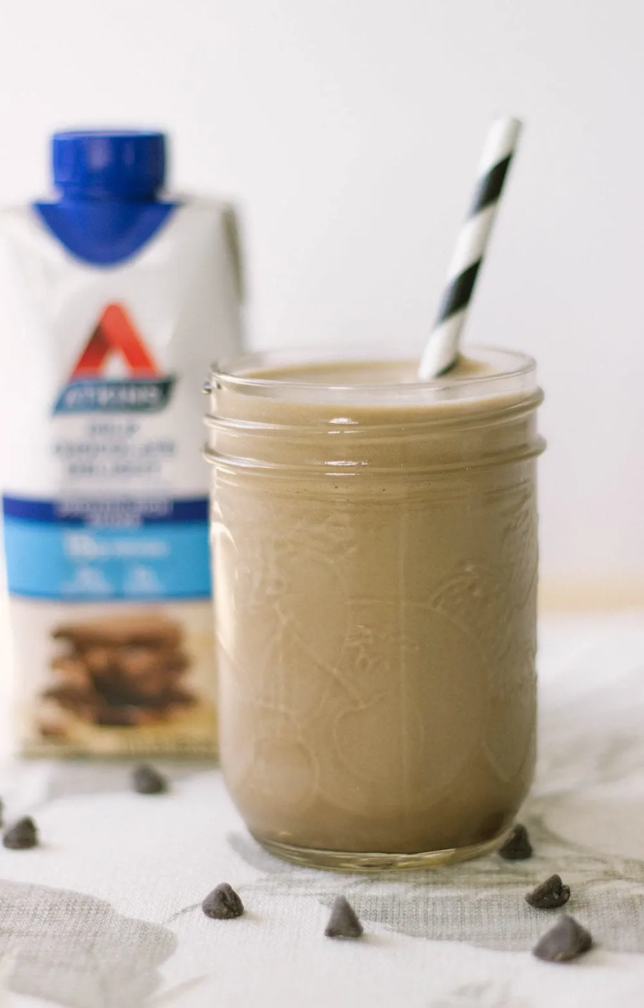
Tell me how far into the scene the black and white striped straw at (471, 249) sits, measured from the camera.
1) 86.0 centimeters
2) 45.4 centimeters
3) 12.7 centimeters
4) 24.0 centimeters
2
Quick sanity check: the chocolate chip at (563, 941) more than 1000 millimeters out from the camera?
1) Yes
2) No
2
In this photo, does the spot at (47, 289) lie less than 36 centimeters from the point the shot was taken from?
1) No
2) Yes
1
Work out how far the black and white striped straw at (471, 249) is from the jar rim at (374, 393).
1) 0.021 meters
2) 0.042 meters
2
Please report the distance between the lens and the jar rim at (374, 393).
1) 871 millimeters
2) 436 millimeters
2
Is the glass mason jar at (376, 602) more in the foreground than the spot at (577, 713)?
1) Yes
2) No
1
